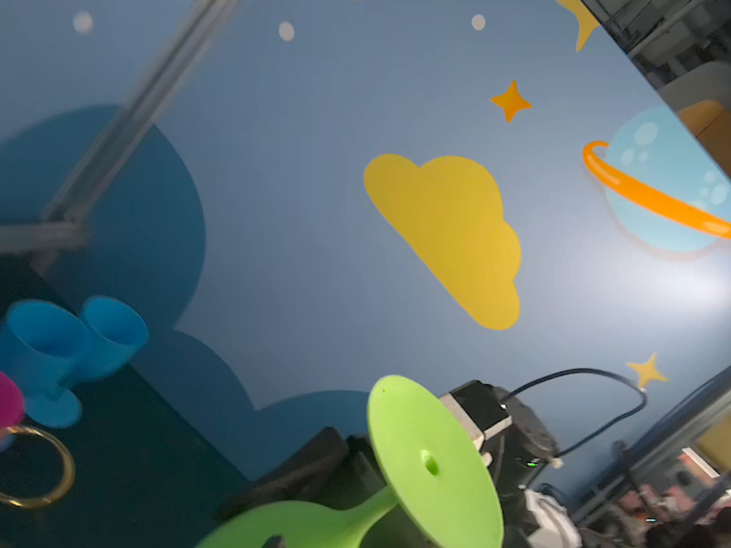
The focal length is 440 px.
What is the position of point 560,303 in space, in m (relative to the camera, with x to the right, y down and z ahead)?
(0.342, 0.051, 0.736)

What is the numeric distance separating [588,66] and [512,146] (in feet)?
0.519

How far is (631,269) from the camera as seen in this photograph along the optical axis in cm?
71.3

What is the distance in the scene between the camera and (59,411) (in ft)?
2.085

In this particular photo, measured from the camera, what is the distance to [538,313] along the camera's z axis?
0.744 meters

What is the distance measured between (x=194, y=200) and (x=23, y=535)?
19.71 inches

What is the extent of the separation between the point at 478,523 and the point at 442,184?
0.629 metres

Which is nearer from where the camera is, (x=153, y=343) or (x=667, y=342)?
(x=667, y=342)

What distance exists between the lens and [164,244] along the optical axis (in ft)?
2.700

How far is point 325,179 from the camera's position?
0.765 m

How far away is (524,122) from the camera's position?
0.706 m

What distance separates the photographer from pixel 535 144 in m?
0.708

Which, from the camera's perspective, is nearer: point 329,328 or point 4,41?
point 4,41

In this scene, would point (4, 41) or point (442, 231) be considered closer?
point (4, 41)

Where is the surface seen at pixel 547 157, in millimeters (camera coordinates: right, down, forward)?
(302, -175, 708)

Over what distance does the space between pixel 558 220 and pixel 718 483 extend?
1.421ft

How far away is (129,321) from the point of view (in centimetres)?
64.0

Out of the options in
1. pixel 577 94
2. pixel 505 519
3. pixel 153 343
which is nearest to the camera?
pixel 505 519

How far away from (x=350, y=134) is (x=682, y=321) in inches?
25.26

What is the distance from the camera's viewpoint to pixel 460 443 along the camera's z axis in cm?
18.5

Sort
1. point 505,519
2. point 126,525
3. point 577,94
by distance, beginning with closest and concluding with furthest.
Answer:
1. point 505,519
2. point 126,525
3. point 577,94

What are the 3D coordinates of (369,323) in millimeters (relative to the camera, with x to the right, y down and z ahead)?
(9, 88, 789)

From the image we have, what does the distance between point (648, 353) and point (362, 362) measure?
508 millimetres
